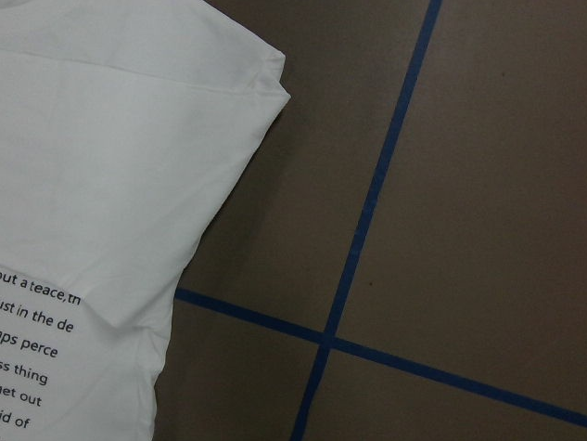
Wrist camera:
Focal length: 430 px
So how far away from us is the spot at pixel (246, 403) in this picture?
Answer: Roughly 35.8 cm.
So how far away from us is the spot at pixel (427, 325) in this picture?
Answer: Roughly 36.0 cm.
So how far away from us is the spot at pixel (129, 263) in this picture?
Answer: Roughly 36.1 cm.
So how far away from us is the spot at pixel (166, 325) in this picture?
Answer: Roughly 35.8 cm.
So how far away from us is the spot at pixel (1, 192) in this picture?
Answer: Roughly 36.5 cm.
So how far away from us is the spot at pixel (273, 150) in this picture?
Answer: Roughly 36.9 cm.
